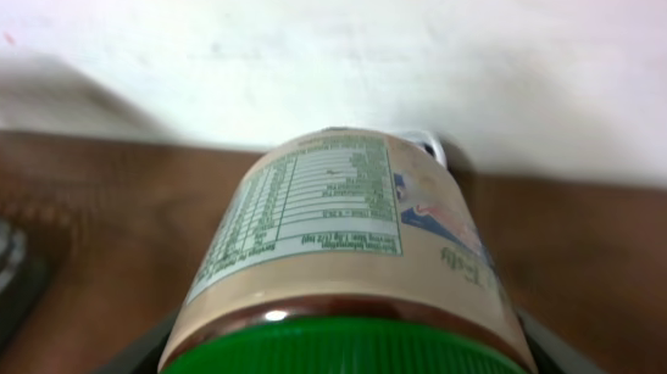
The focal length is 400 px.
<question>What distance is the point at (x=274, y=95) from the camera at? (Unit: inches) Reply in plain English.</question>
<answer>The picture puts the point at (x=274, y=95) at a depth of 16.1 inches.</answer>
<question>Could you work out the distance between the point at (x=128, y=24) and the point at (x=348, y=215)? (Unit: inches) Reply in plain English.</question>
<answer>As the crow flies, the point at (x=128, y=24) to the point at (x=348, y=215) is 16.1 inches.</answer>
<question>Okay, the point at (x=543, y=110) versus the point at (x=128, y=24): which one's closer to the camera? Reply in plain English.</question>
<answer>For the point at (x=543, y=110) versus the point at (x=128, y=24), closer to the camera is the point at (x=543, y=110).</answer>
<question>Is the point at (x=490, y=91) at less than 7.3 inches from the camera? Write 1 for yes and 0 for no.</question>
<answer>0</answer>
